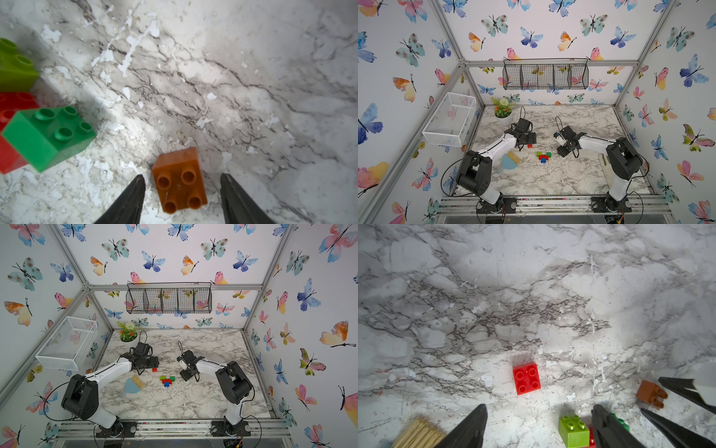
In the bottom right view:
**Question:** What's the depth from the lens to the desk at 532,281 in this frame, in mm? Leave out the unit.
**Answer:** 183

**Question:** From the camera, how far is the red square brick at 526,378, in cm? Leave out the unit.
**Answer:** 16.0

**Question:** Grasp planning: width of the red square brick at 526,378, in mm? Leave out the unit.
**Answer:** 31

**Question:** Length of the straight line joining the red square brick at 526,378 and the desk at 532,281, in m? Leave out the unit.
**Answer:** 0.128

